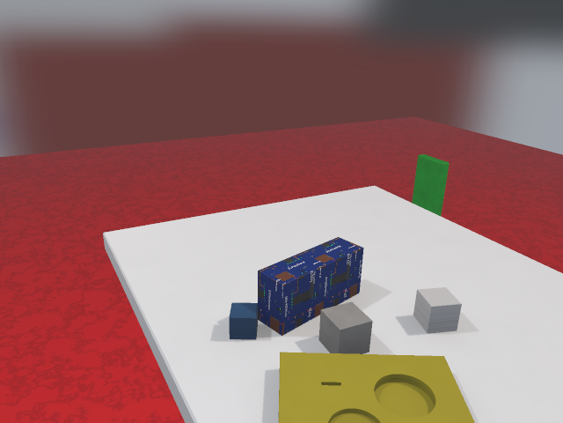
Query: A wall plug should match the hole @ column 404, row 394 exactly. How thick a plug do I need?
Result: ~52 mm
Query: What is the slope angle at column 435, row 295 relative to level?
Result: ~0°
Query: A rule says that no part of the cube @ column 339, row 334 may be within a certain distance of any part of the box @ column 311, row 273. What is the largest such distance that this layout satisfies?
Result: ~31 mm
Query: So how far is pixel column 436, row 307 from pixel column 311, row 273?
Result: ~139 mm
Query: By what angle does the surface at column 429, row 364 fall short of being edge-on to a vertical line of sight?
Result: ~90°
